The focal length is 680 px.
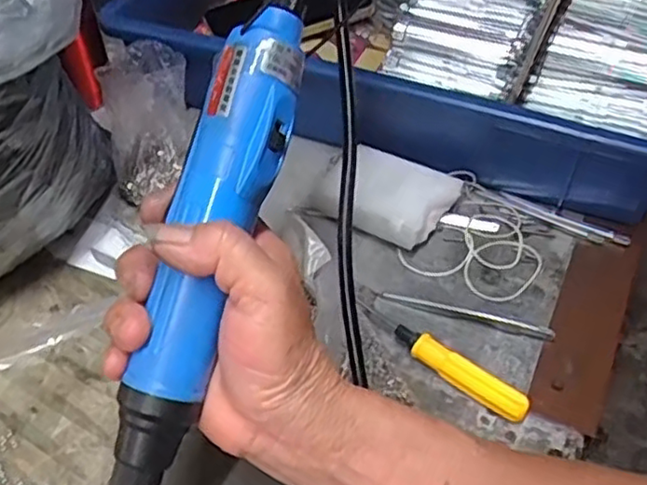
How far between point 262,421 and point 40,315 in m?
0.22

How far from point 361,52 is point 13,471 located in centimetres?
41.7

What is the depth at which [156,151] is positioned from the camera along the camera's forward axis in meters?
0.47

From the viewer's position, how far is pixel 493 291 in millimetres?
422

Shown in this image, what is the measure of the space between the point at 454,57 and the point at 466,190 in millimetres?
107

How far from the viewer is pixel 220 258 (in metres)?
0.25

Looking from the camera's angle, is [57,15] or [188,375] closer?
[188,375]

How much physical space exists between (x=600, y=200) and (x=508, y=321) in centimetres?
12.1

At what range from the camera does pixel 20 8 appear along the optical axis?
0.31 m

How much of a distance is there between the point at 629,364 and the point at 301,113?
80.2 centimetres

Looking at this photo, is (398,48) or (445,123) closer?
(445,123)

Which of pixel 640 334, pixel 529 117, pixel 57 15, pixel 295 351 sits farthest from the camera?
pixel 640 334

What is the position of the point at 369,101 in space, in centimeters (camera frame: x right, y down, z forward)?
(3.1, -9.5, 45.9)

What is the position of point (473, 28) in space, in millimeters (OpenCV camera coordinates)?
(114, -162, 516)

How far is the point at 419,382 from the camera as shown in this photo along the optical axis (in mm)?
379

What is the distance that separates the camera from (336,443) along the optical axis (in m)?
0.26

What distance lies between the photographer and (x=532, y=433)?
358 mm

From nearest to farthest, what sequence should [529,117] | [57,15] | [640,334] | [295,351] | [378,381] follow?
[295,351], [57,15], [378,381], [529,117], [640,334]

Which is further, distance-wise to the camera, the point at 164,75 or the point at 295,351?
the point at 164,75

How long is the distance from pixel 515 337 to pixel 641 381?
0.77 metres

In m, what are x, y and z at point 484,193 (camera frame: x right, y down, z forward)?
(0.112, -0.034, 0.474)

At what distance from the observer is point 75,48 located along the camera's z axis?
1.685 feet

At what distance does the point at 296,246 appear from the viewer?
41.5 centimetres
